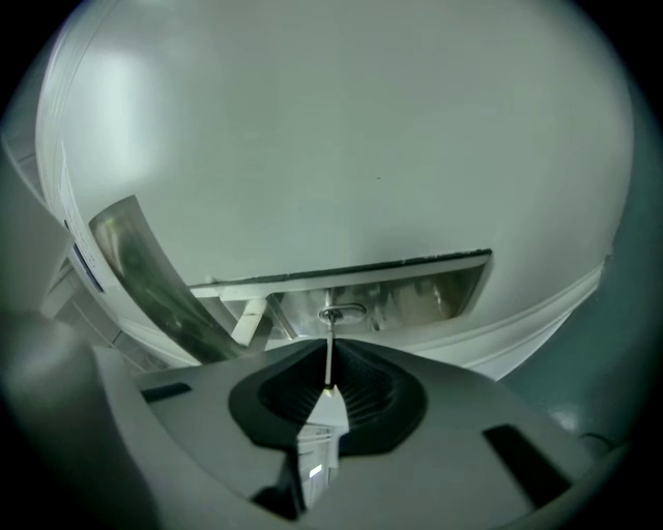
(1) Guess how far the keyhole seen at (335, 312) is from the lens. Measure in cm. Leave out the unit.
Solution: 12.2
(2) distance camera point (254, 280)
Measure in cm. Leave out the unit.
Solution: 12.2
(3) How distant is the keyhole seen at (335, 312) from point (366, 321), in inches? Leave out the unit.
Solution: 1.2
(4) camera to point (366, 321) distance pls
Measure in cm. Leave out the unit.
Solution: 13.0
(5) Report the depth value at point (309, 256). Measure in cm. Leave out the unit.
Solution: 10.9
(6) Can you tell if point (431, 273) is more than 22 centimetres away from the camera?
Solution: no
